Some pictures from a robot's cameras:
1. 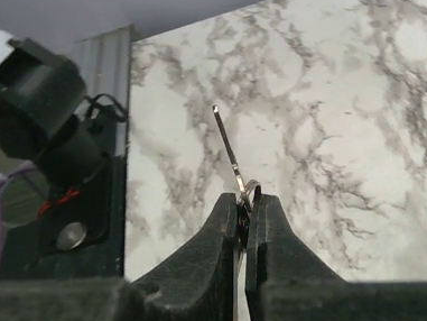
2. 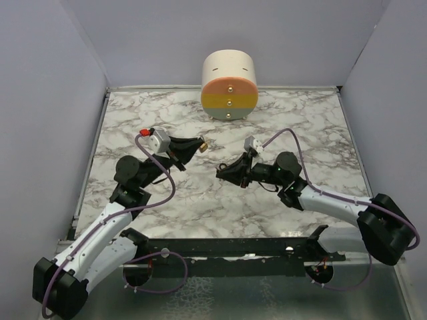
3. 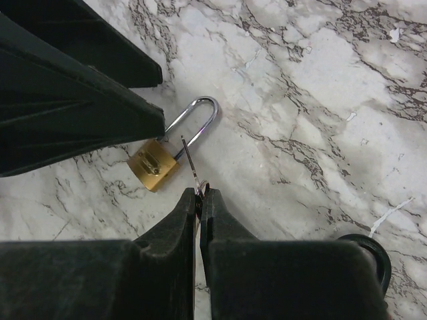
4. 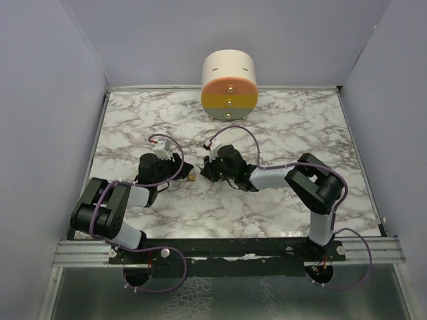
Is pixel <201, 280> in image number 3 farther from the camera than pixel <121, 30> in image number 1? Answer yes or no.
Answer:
No
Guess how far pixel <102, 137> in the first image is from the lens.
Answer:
Roughly 0.532 m
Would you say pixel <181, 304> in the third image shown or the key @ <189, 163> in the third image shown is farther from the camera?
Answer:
The key @ <189, 163> in the third image shown
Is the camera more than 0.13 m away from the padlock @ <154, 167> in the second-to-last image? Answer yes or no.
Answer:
Yes
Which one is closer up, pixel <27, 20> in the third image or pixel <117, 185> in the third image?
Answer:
Pixel <27, 20> in the third image
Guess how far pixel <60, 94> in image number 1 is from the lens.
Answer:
Roughly 0.409 m
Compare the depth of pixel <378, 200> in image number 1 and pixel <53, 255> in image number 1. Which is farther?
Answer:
Pixel <53, 255> in image number 1
